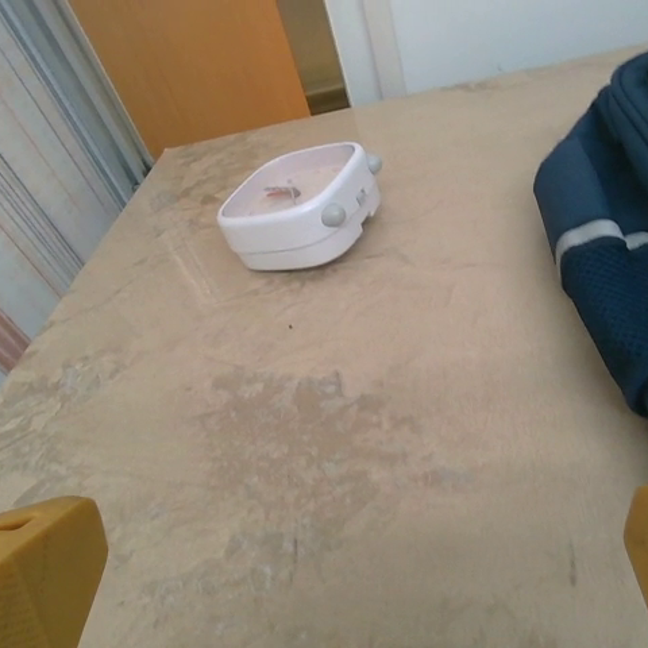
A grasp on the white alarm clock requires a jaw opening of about 10 centimetres.
